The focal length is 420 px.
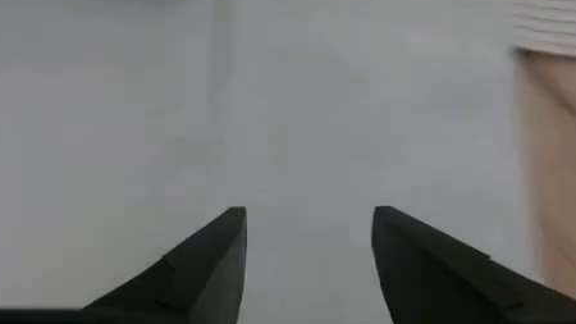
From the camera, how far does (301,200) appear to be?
0.475ft

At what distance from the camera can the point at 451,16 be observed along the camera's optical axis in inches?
6.71

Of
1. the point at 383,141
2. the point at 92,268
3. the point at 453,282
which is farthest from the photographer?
the point at 383,141

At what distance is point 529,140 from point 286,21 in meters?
0.106

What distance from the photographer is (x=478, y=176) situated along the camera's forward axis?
0.522ft

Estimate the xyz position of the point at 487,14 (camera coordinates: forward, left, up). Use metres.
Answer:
(0.173, -0.082, 0.061)

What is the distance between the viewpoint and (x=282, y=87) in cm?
15.2

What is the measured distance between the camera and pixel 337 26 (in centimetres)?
16.1

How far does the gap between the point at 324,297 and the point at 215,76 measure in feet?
0.280

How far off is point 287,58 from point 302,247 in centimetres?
6.9

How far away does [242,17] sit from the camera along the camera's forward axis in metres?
0.154

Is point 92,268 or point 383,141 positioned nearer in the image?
point 92,268

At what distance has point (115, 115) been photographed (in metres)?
0.139

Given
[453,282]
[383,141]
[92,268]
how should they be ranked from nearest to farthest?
[453,282] → [92,268] → [383,141]

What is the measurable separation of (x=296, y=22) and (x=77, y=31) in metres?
0.080

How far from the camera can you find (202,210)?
138 mm

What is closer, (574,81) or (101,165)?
(101,165)

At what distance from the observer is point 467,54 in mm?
169

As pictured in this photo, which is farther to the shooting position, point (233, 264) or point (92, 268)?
point (92, 268)

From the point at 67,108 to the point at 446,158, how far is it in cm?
13.7

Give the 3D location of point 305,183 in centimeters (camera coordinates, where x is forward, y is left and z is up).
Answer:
(14.6, -0.6, -0.8)

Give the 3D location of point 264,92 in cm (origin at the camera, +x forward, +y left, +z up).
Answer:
(15.0, 0.9, 2.5)
